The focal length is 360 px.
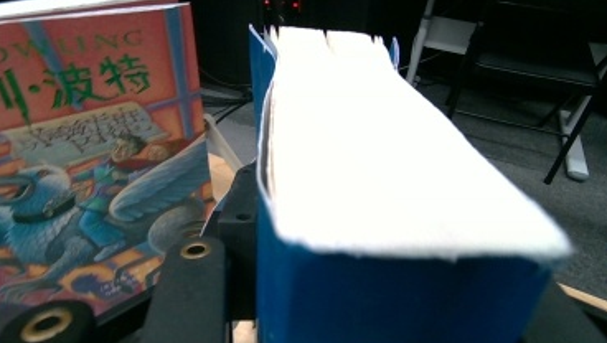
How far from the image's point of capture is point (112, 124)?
0.686 feet

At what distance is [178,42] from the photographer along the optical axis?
0.198 metres

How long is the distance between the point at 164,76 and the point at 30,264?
0.145 m

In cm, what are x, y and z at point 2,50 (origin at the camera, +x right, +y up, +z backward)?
(-14.0, 5.6, -16.1)

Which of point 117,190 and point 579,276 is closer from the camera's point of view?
point 117,190

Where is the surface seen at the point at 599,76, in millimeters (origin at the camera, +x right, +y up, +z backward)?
(989, 318, -1207)

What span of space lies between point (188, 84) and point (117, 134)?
5.2 cm

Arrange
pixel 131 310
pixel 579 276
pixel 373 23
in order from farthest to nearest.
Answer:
pixel 373 23 → pixel 579 276 → pixel 131 310

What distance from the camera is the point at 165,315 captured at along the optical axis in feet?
0.200

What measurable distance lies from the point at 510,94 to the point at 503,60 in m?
0.730

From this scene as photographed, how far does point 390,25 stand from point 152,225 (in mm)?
1590

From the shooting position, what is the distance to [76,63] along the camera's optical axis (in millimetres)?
180

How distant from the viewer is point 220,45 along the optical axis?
1596 millimetres

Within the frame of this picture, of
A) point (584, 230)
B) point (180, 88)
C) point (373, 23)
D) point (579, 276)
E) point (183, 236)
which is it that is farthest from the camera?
point (373, 23)

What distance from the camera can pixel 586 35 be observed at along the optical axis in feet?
4.844

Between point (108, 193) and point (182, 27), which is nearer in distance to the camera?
point (182, 27)

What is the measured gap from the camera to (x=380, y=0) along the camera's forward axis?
1475 mm

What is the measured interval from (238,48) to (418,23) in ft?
2.849

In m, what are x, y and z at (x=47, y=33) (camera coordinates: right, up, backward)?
(-0.122, 0.066, -0.165)

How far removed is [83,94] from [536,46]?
1.602 m

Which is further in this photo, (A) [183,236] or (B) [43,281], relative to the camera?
(A) [183,236]

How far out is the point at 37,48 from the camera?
0.548ft

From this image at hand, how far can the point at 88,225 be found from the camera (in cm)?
23.4
